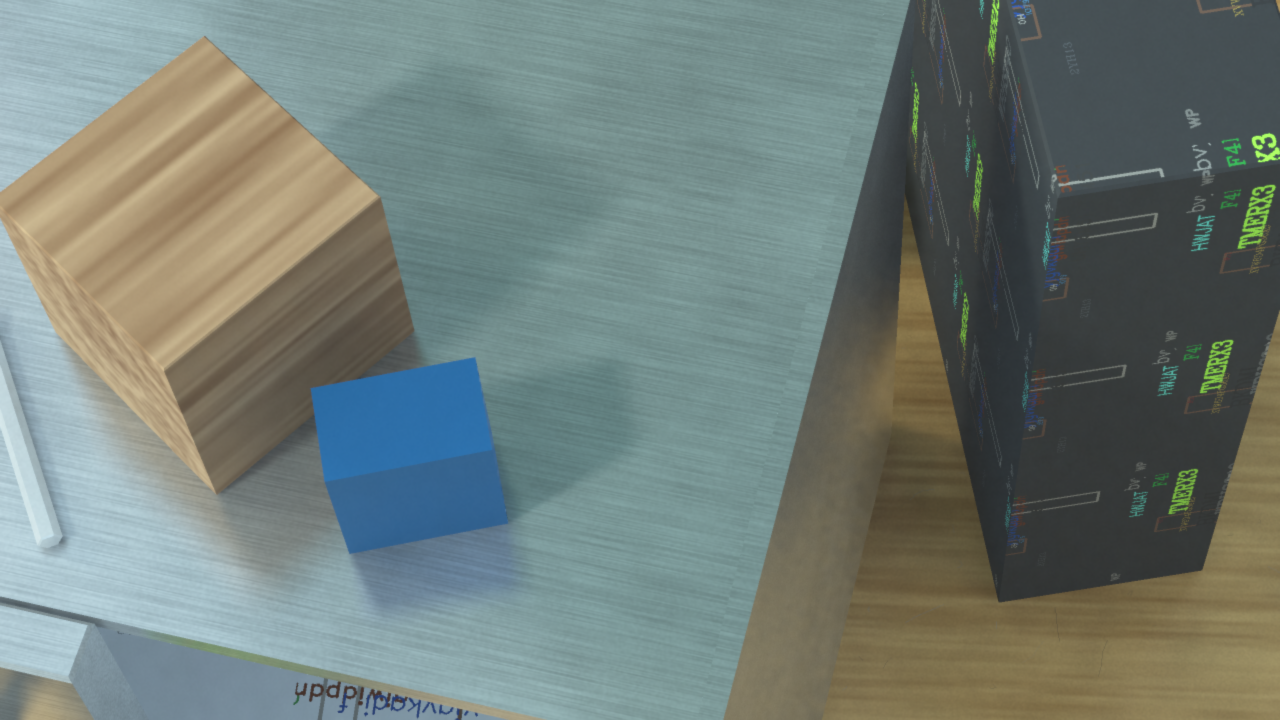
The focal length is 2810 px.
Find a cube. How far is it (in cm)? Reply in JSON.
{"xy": [209, 261], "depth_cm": 57.0}
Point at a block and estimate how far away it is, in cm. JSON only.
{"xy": [409, 455], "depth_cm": 57.2}
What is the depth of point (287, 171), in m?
0.580
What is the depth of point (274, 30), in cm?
66.7
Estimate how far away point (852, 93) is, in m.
0.650
